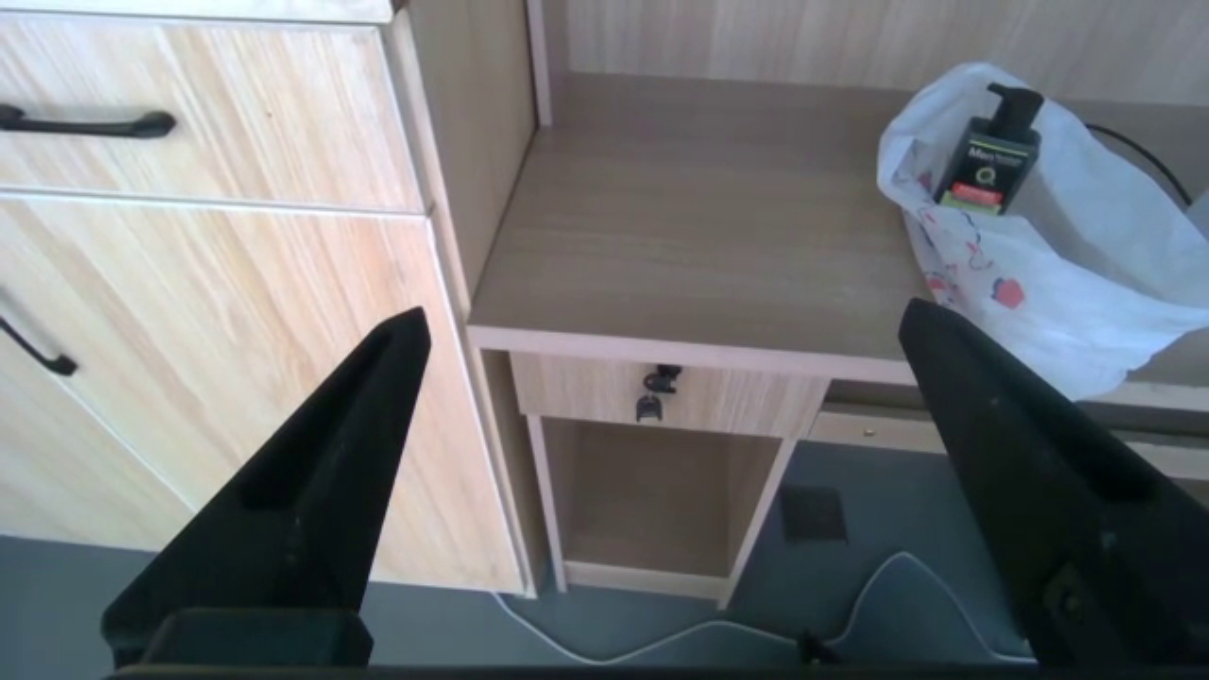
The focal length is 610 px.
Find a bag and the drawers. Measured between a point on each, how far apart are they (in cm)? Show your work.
Bag: pixel (1058, 284), depth: about 40.7 cm
Drawers: pixel (208, 140), depth: about 40.5 cm
Gap in the image plane: about 57.9 cm
Depth gap = 40.7 - 40.5 = 0.2 cm
Distance = sqrt(gap in the image plane^2 + depth gap^2) = sqrt(57.9^2 + 0.2^2) = 57.9 cm
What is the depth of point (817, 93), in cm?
74.5
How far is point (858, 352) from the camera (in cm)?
49.6
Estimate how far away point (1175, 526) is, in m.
0.074
